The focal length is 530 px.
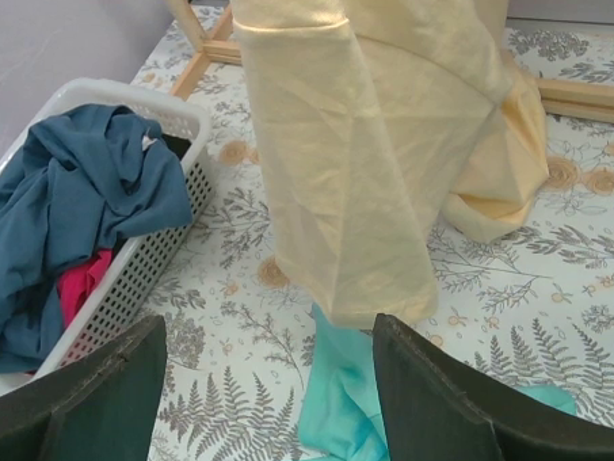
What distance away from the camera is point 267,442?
475 millimetres

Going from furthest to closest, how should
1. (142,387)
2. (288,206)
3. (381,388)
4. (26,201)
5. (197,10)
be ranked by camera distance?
(197,10) → (26,201) → (288,206) → (381,388) → (142,387)

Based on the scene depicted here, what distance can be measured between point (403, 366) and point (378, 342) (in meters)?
0.028

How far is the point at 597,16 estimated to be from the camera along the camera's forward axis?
609 millimetres

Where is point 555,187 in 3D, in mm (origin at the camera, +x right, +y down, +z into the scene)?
(233, -40, 518)

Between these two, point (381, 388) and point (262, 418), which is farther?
point (262, 418)

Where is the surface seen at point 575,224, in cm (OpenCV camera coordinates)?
(24.1, -0.5, 49.4)

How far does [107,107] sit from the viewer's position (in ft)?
1.901

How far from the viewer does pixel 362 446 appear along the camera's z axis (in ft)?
1.393

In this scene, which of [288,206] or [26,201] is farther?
[26,201]

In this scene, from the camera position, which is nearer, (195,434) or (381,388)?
(381,388)

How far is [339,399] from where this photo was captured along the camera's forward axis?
454 mm

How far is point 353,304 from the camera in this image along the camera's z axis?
0.315 m

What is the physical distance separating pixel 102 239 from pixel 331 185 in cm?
30.6

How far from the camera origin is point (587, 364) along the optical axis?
433 mm

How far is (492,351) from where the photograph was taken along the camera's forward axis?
45.9 cm

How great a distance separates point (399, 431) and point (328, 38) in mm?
138

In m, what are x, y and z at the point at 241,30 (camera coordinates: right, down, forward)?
(-0.025, -0.077, 0.207)

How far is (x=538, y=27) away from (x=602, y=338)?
1.195 feet

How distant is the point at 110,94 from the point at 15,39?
0.173m

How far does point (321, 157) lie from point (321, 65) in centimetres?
4.7

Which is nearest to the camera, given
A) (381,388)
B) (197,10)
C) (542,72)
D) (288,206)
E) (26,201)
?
(381,388)

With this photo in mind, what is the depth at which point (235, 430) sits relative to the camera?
1.602 feet
